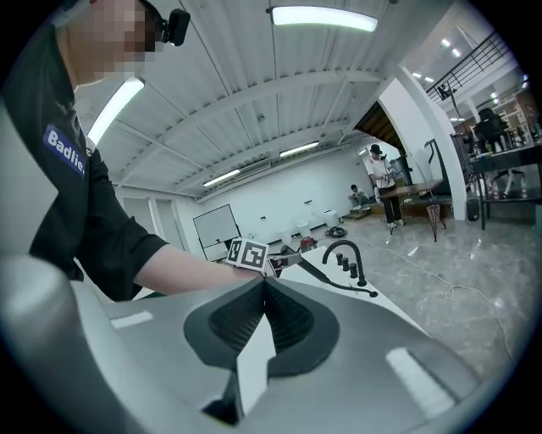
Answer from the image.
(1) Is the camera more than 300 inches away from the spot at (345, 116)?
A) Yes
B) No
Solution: B) No
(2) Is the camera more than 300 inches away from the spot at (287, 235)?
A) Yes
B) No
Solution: B) No
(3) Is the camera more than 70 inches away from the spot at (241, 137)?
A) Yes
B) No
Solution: A) Yes
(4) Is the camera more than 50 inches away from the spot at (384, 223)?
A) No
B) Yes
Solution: B) Yes
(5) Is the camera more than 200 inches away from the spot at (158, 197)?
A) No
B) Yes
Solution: A) No
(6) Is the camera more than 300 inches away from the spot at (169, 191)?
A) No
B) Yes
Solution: A) No
